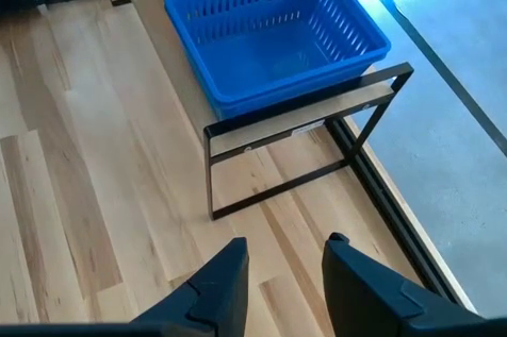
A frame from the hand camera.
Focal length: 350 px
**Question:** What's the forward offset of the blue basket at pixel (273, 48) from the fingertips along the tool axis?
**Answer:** 27.4 centimeters

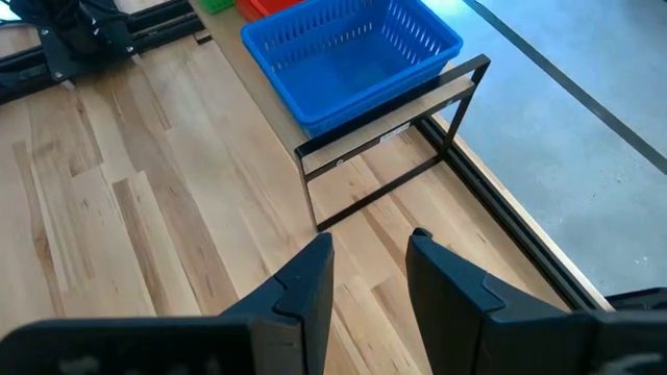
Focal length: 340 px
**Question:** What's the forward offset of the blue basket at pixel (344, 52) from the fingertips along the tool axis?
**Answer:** 28.1 centimeters

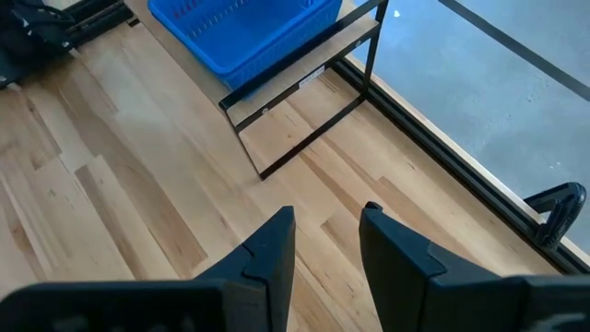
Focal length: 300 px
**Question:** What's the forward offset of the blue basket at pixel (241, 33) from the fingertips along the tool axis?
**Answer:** 25.2 centimeters

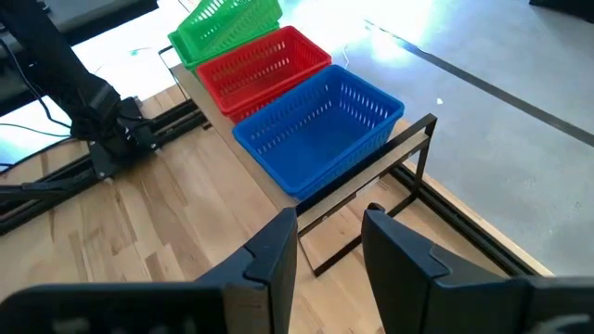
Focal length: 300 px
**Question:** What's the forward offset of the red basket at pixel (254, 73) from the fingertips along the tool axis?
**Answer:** 42.6 centimeters

